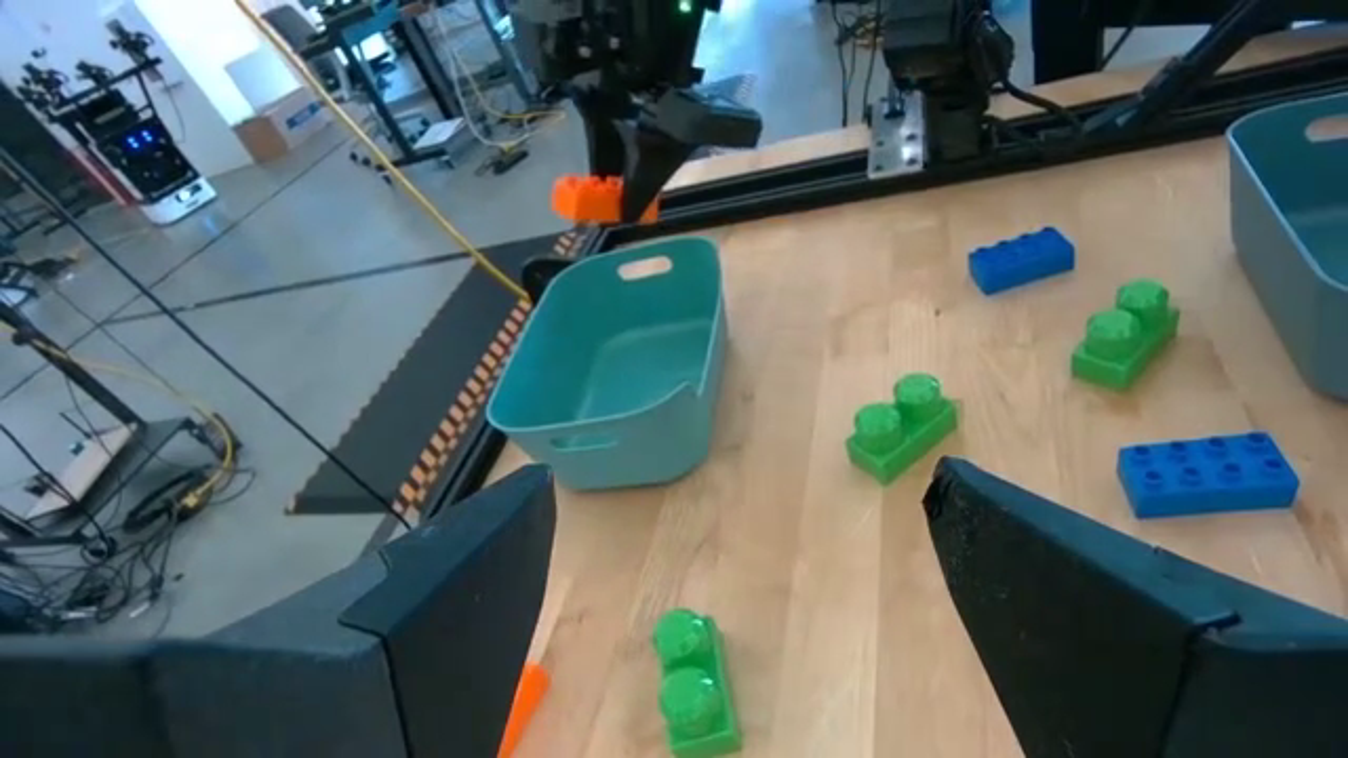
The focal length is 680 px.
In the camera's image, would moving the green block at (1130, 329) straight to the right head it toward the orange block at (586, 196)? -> No.
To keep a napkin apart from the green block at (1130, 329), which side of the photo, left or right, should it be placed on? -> Left.
